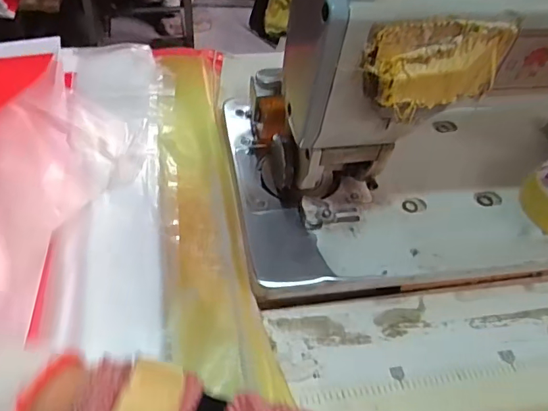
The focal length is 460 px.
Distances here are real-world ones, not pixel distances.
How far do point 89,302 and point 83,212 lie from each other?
8.7 centimetres

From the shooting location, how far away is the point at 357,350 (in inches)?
15.76

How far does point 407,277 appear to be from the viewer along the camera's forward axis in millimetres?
394

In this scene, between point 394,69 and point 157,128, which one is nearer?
point 394,69

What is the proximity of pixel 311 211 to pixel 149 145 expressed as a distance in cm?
18.3

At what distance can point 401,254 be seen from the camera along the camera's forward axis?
40.6 centimetres

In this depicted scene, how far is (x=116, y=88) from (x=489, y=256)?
41.7cm

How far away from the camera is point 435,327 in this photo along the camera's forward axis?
424 millimetres

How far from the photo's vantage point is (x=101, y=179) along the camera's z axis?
16.82 inches

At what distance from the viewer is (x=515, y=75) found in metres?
0.321

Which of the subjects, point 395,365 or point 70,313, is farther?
point 395,365

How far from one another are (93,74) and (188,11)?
1165 millimetres

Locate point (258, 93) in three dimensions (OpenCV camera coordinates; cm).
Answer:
(-1.5, -10.4, 42.7)

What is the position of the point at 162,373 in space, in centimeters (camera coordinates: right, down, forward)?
(-6.1, 9.1, 24.5)

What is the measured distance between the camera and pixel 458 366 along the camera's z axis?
1.348ft

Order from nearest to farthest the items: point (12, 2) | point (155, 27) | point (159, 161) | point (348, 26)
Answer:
1. point (348, 26)
2. point (159, 161)
3. point (12, 2)
4. point (155, 27)

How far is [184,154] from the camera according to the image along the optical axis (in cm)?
46.6

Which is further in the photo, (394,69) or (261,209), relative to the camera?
(261,209)

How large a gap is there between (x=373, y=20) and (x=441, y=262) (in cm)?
21.9

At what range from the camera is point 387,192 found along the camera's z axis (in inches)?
17.52

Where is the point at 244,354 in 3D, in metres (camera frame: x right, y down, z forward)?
(-0.024, 0.115, 0.358)

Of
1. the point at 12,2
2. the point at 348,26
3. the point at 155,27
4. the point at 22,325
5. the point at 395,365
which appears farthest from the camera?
the point at 155,27

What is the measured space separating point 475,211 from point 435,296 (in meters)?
0.088
